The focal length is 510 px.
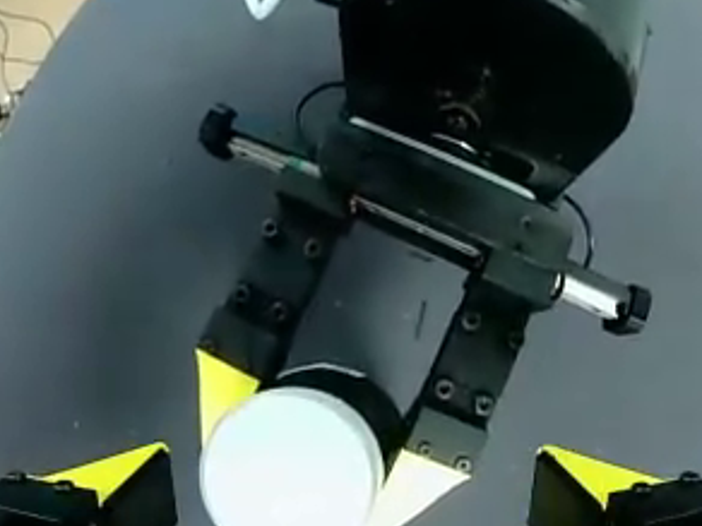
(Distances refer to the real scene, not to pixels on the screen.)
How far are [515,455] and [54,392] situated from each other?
0.31 meters

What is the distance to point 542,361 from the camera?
299 mm

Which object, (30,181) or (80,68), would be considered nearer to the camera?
(30,181)

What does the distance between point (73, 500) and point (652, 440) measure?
330 millimetres

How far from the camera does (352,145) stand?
14.1 cm

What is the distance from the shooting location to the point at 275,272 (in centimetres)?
14.3

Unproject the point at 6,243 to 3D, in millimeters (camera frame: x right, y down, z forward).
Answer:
(-278, -18, 341)

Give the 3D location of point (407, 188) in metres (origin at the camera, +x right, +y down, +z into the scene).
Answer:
(0.015, -0.021, 0.138)

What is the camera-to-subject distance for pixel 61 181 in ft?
1.17

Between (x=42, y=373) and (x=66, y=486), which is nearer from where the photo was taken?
(x=66, y=486)

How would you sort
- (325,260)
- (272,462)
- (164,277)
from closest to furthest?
(272,462) → (325,260) → (164,277)

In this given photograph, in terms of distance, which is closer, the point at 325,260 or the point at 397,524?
the point at 397,524

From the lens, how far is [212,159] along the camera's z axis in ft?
1.16

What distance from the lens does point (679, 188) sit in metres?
0.34

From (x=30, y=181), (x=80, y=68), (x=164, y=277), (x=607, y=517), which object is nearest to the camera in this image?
(x=607, y=517)

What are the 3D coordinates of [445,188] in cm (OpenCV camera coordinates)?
(2.6, -2.1, 13.8)

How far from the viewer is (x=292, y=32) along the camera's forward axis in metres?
0.40

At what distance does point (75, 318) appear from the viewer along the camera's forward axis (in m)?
0.32

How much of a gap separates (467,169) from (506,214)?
17mm

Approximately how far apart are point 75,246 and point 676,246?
0.45 m

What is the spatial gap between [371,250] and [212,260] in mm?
105

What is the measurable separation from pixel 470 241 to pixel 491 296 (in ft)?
0.05

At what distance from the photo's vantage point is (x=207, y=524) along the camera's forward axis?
0.888ft
